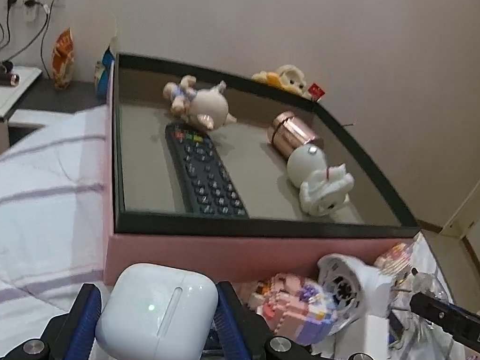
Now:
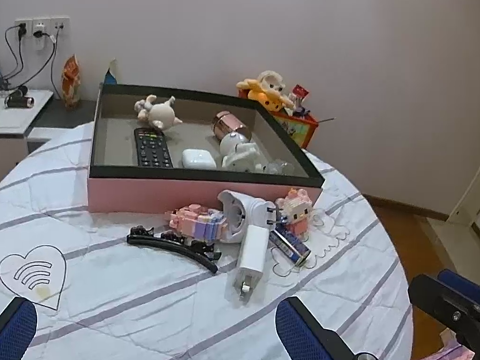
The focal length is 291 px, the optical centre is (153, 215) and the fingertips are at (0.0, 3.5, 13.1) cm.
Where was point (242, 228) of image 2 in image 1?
[348, 312]
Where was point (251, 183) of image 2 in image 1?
[354, 239]
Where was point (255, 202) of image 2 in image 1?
[375, 277]
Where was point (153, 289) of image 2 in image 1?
out of view
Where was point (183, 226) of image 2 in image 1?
[282, 324]
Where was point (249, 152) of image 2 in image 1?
[344, 181]
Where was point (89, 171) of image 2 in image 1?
[111, 211]
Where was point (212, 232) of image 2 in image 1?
[325, 333]
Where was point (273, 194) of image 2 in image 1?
[372, 250]
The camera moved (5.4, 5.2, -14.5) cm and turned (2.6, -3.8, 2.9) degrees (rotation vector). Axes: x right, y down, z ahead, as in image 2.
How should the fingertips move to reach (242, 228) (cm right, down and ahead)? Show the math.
Match in image 1: (348, 312)
Lens distortion: too large to triangulate
Depth by eye: about 27.8 cm
Right of the camera: about 8.7 cm
Down from the camera: about 1.2 cm
Offset = (right, down, depth) - fingertips = (8.7, 1.2, 27.8) - (0.0, 3.5, 13.1) = (8.7, -2.3, 14.7) cm
Is that point where the fingertips would close? no
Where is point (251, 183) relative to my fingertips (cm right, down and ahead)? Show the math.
Match in image 1: (354, 239)
Lens distortion: too large to triangulate
Depth by eye: about 30.3 cm
Right of the camera: about 10.6 cm
Down from the camera: about -3.5 cm
Offset = (right, down, depth) - fingertips = (10.6, -3.5, 30.3) - (0.0, 3.5, 13.1) = (10.6, -7.0, 17.2) cm
Is that point where the fingertips would close? no
